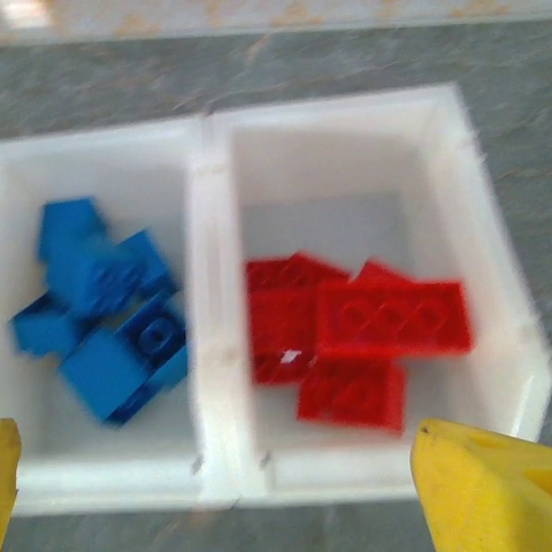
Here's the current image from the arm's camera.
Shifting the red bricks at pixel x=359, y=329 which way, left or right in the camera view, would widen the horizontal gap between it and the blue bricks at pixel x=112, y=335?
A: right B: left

A

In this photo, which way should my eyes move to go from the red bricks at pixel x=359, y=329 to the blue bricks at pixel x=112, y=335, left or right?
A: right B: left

B

